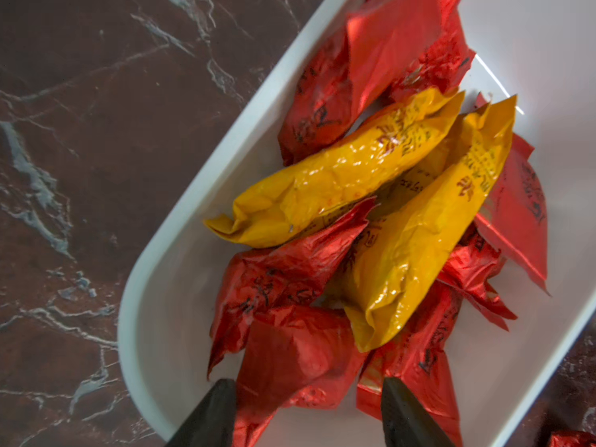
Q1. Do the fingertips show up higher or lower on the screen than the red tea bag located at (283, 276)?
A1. The fingertips are lower in the picture.

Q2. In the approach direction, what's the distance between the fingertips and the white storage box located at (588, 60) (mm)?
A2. The white storage box located at (588, 60) is 96 mm ahead.

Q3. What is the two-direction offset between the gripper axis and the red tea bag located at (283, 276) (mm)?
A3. In the gripper's frame, pointing the fingers straight at the red tea bag located at (283, 276) calls for a shift of 10 mm to the left and 26 mm up.

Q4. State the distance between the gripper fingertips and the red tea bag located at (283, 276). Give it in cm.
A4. About 4 cm straight-line.

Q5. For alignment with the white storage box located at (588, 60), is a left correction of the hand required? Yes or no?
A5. No.

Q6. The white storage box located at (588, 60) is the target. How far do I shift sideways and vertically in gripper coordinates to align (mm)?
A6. The in-plane displacement from the gripper axis to the white storage box located at (588, 60) amounts to 142 mm to the right and 102 mm up.

